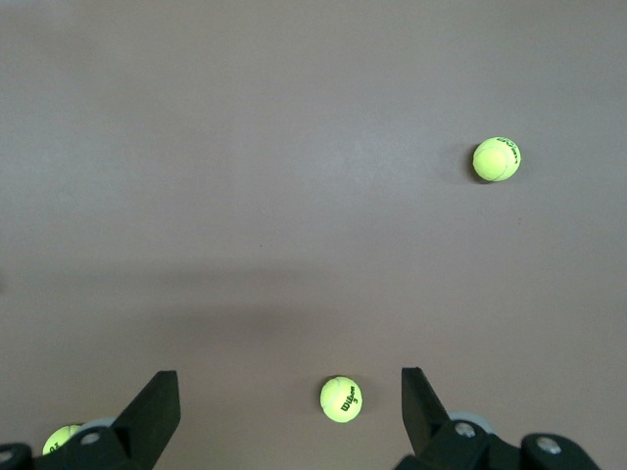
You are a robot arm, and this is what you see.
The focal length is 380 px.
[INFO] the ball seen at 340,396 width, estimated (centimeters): 6.6
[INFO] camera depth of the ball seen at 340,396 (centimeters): 59.8
